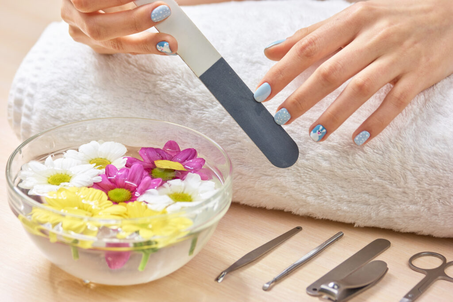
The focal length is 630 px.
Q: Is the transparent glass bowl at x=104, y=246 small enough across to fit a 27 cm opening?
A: Yes.
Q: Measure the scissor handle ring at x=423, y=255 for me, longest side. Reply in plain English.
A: 2.8 cm.
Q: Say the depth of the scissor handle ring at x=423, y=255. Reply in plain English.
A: Roughly 49.3 cm from the viewpoint.
